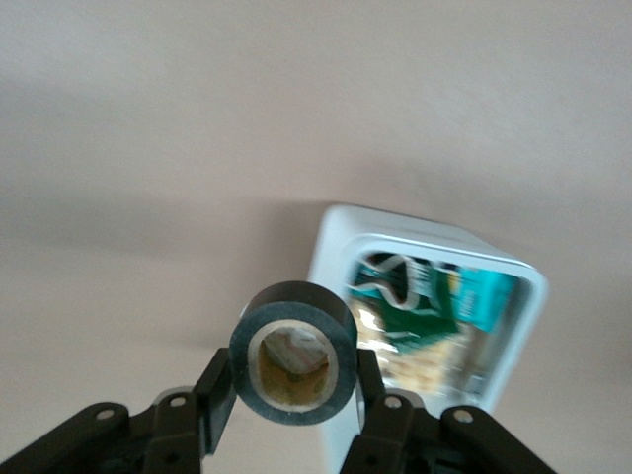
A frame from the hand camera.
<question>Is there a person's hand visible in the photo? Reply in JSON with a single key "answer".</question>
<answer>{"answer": "no"}</answer>
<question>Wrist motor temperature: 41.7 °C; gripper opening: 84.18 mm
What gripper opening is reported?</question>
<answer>84.18 mm</answer>
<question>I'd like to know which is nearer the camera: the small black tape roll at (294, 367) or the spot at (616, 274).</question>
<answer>The small black tape roll at (294, 367)</answer>
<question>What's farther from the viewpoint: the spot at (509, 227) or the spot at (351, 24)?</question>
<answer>The spot at (509, 227)</answer>
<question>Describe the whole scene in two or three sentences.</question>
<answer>A black two-fingered gripper holds a dark roll of tape in front of a plain, pale surface. Behind it is a white, rounded container with what look like green, teal and clear packets inside. The picture is somewhat blurry.</answer>
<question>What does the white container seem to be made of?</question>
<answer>Smooth plastic</answer>
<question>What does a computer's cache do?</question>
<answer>It keeps frequently used data close at hand so that it can be accessed faster.</answer>
